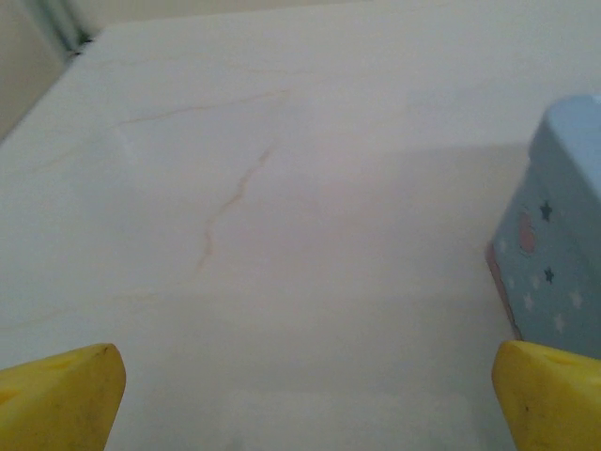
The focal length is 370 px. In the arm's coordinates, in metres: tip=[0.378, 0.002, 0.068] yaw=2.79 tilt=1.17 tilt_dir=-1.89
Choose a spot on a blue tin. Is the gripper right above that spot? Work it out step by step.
Blue tin: at (543, 256)
Spot straight below the gripper: (319, 417)
Error right in the picture ≈ 0.076 m
Error up in the picture ≈ 0.034 m
Picture right, in the arm's axes = (cos(yaw), sin(yaw)) = (cos(2.79), sin(2.79)) = (-0.939, 0.344)
Picture up, in the arm's axes = (-sin(yaw), cos(yaw)) = (-0.344, -0.939)
Move = error right × picture right + error up × picture up = 0.076 × (-0.939, 0.344) + 0.034 × (-0.344, -0.939) = (-0.083, -0.006) m
New position = tip + move = (0.378, 0.002) + (-0.083, -0.006) = (0.295, -0.004) m
Distance to move = √((-0.083)² + (-0.006)²) = 0.083 m
Lined up (within 0.02 m)? 0.083 ≥ 0.02, so no
